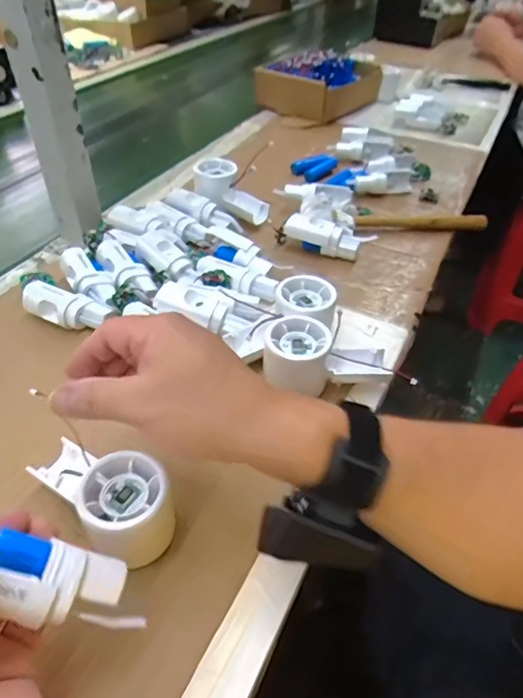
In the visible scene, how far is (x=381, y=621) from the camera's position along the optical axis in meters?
0.47

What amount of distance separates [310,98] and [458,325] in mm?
1012

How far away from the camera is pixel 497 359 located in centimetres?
168.5

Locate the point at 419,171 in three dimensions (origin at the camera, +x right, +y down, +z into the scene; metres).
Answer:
(0.248, -0.278, 0.787)

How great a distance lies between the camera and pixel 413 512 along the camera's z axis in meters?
0.28

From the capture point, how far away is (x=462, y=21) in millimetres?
1553

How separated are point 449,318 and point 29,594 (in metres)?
1.65

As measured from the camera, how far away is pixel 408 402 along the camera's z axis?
137.9 centimetres

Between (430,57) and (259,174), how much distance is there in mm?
993

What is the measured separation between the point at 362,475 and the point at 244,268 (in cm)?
32.4

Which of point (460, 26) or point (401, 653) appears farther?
point (460, 26)

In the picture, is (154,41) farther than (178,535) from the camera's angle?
Yes

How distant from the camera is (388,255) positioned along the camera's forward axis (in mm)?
639

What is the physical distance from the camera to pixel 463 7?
1.47 meters

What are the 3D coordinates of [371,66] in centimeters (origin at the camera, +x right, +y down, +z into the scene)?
(23.0, -59.3, 105.0)

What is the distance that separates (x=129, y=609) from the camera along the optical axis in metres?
0.33

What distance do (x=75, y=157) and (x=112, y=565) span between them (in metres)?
0.47

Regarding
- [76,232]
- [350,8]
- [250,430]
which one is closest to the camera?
[250,430]

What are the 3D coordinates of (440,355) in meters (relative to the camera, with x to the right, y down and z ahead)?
(0.621, 0.022, 1.742)

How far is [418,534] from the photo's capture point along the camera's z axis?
29.4cm

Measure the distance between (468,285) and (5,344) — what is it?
1487 millimetres

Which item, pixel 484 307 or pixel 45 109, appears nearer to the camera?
pixel 45 109

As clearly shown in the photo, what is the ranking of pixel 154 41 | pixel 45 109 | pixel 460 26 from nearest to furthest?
pixel 45 109
pixel 154 41
pixel 460 26
